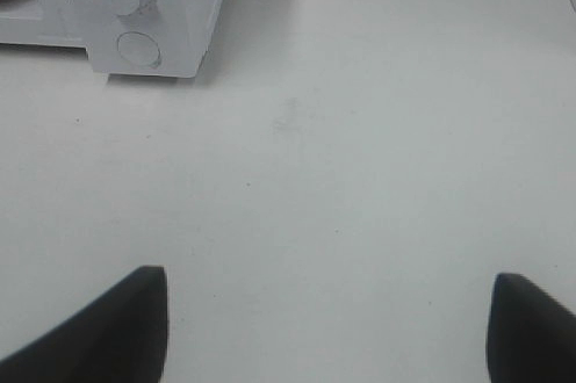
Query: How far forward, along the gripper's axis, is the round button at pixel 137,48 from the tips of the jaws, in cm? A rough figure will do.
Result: 40 centimeters.
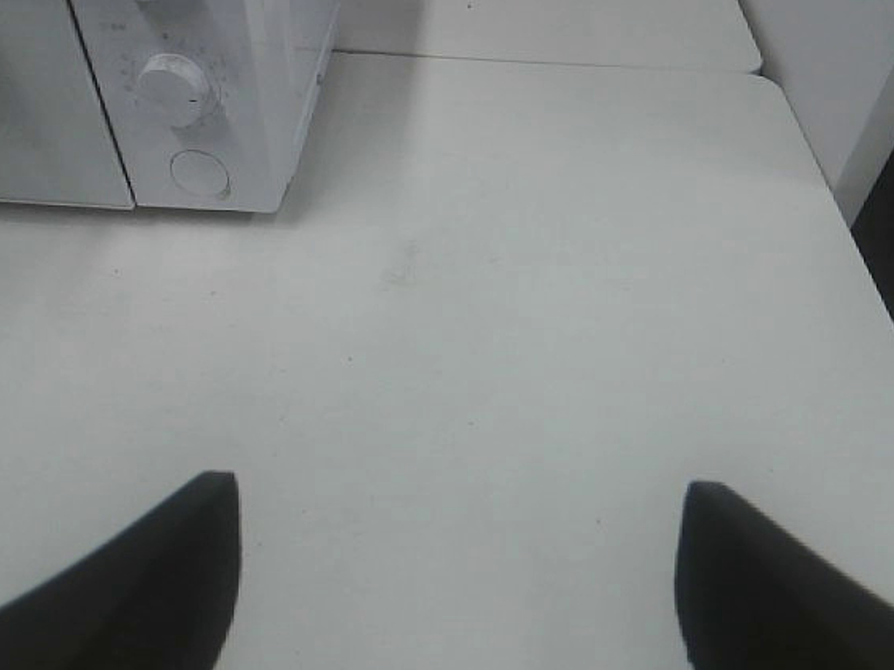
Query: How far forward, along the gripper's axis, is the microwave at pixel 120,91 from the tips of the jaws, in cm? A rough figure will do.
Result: 38 centimeters.
